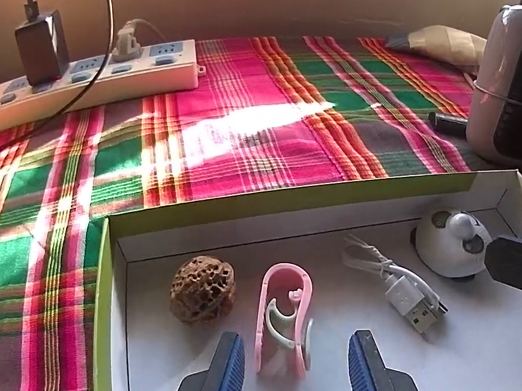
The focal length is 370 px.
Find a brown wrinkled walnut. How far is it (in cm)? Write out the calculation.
Pixel: (202, 289)
Edges: (202, 255), (202, 322)
Size in the image = 322 - 255 = 67 px
Physical size: about 2.8 cm
Depth = focal length * physical size / size in the image = 370 * 2.8 / 67 = 15.5 cm
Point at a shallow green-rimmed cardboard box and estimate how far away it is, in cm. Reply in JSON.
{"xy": [295, 199], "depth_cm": 17.8}
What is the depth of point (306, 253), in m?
0.192
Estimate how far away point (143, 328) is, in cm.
15.8
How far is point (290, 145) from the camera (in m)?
0.253
